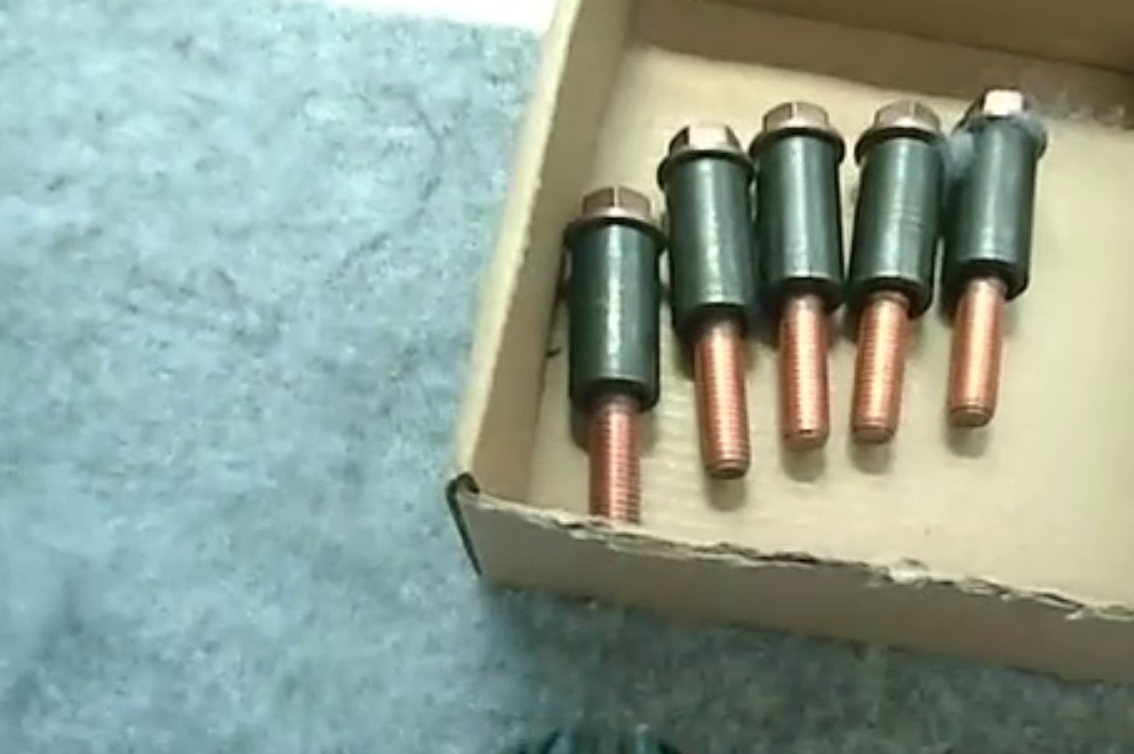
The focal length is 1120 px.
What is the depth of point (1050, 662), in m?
0.21
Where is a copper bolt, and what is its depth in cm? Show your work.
Location: (980, 315)
Edge pixels: (970, 428), (982, 277)
Size in the image = sqrt((982 - 970)^2 + (428 - 277)^2) = 151 px
Actual size: about 3.2 cm
Distance = focal length * actual size / size in the image = 1120 * 3.2 / 151 = 23.7 cm
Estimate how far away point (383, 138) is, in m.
0.24
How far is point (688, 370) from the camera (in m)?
0.23
